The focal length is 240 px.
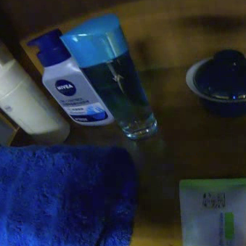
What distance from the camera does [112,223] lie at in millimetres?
159

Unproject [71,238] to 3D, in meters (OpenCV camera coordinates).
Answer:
(-0.037, 0.075, 0.129)

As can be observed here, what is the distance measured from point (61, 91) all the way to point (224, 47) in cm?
18.4

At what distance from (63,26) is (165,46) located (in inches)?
5.22

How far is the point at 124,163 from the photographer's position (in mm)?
183

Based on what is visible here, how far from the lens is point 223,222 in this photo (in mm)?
137

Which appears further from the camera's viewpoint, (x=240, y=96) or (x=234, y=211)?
(x=240, y=96)

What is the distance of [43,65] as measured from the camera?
0.212 meters

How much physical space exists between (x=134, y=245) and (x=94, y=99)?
15.3 centimetres

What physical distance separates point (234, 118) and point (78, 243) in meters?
0.182

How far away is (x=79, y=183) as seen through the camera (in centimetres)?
15.6

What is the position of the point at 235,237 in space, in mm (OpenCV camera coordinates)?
(71, 86, 127)

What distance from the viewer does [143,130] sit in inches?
8.77

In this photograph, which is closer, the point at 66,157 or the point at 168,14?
the point at 66,157

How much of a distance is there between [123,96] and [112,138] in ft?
0.246

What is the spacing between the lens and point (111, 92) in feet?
0.603

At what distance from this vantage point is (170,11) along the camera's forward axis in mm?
234

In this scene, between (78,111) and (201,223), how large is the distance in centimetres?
17.6

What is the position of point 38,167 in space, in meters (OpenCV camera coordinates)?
(-0.068, 0.034, 0.177)

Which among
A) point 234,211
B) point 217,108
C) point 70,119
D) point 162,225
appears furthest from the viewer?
point 70,119

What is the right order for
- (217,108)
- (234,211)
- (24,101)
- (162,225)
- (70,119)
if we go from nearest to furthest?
(234,211), (162,225), (217,108), (24,101), (70,119)

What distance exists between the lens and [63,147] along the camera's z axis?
0.630 ft

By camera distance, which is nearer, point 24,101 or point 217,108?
point 217,108
